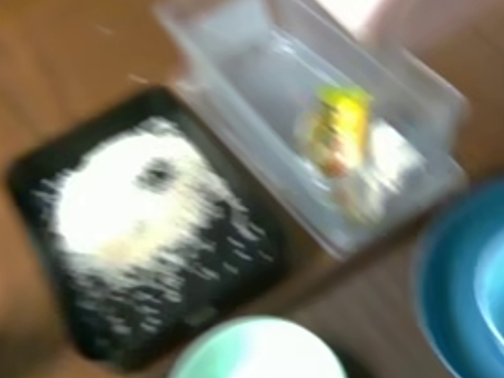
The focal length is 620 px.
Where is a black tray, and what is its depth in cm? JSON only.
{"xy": [151, 331], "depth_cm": 49.5}
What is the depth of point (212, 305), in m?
0.499
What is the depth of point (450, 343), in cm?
41.2
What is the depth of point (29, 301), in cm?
53.9
